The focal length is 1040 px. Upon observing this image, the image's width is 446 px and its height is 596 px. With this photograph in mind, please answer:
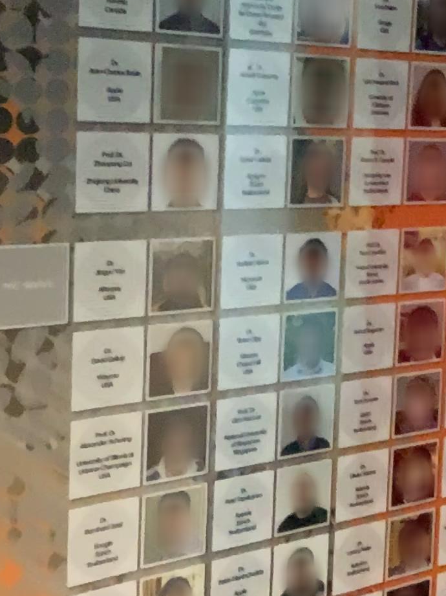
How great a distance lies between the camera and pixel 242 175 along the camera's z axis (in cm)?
98

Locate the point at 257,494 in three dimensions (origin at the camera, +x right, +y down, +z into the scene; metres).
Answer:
(0.03, 0.20, 1.05)

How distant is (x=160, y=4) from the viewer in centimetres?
90

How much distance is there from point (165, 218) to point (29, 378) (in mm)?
186

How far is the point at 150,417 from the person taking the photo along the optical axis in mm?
973

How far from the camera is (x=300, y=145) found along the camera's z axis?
1012 millimetres

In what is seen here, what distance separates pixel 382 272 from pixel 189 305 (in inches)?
9.3

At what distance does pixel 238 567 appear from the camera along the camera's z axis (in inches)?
41.6

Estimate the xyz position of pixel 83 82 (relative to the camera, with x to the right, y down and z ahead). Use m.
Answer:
(-0.12, -0.18, 0.88)

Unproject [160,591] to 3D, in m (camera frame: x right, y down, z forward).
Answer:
(-0.06, 0.28, 1.01)

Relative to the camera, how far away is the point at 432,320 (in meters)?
1.14

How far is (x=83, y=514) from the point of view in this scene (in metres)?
0.95

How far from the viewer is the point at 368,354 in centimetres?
110

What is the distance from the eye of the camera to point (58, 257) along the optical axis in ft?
2.94
